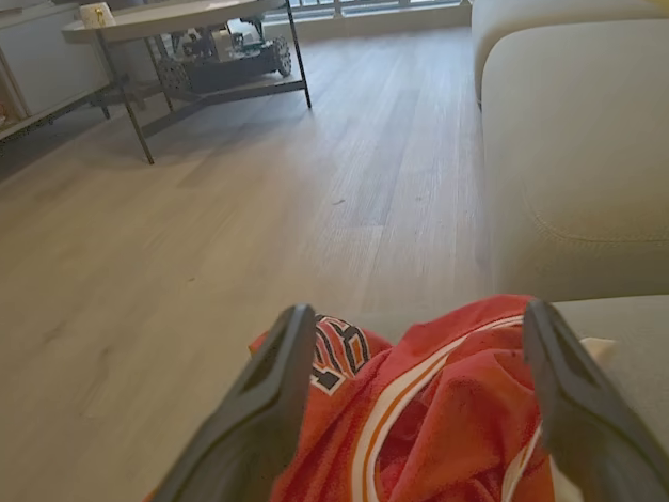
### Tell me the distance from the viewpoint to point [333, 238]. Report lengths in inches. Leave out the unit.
49.7

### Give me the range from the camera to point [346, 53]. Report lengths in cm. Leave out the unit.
282.0

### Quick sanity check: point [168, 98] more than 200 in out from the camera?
No.

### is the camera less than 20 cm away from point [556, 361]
Yes.

